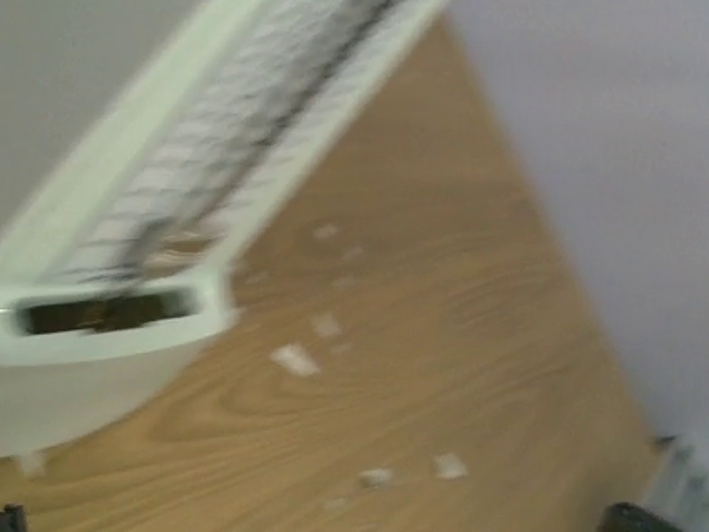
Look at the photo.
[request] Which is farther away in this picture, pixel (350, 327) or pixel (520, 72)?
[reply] Of pixel (350, 327) and pixel (520, 72), the one farther from the camera is pixel (520, 72).
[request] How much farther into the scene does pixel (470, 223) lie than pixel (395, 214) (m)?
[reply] In this image, pixel (470, 223) is behind pixel (395, 214) by roughly 0.083 m.
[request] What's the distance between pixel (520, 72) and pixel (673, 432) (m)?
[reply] Pixel (520, 72) and pixel (673, 432) sit about 0.397 m from each other.
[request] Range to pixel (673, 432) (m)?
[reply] The depth of pixel (673, 432) is 0.675 m.
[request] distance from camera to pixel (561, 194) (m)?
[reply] Pixel (561, 194) has a depth from the camera of 0.696 m.
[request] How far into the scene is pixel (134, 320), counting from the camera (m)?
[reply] The camera is separated from pixel (134, 320) by 0.174 m.
